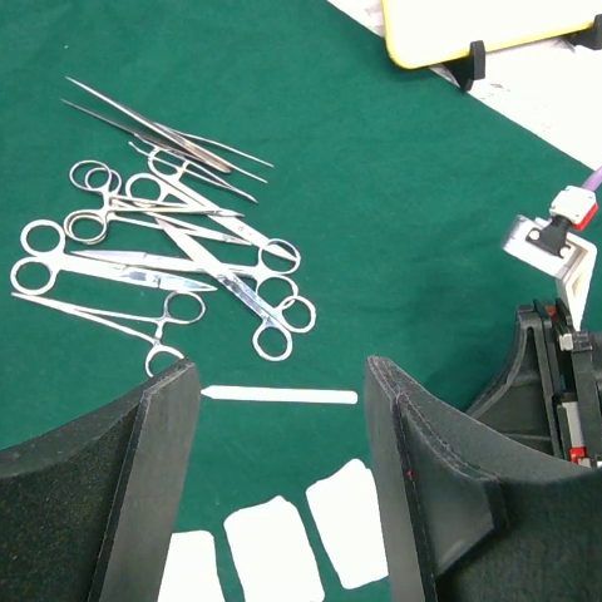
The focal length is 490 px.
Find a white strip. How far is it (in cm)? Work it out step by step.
Location: (272, 554)
Endpoints: (236, 568), (310, 545)
Size in pixels = sqrt((310 - 236)^2 + (568 - 545)^2) = 77 px
True size: about 5.0 cm
Depth = focal length * true size / size in pixels = 490 * 5.0 / 77 = 31.8 cm
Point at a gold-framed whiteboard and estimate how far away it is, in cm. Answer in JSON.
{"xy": [429, 31], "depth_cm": 40.1}
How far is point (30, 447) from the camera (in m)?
0.081
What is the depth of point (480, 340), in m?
0.389
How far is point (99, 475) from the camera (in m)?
0.077
